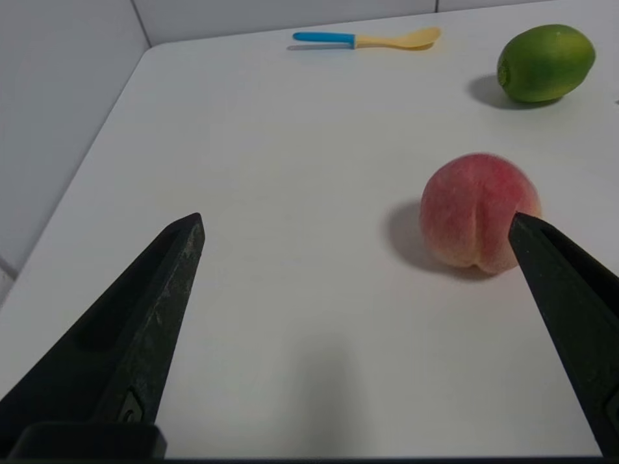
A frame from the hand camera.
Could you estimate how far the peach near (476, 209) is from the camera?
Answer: 233 mm
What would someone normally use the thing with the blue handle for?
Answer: It is a spoon, normally used for eating, scooping or stirring food.
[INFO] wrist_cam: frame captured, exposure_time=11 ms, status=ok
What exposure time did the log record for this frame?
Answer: The log recorded an exposure time of 11 ms.
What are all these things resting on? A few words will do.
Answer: A plain white tabletop
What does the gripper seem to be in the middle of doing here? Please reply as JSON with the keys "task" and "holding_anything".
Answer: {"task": "reaching toward items on a table, possibly to pick one up", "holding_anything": false}
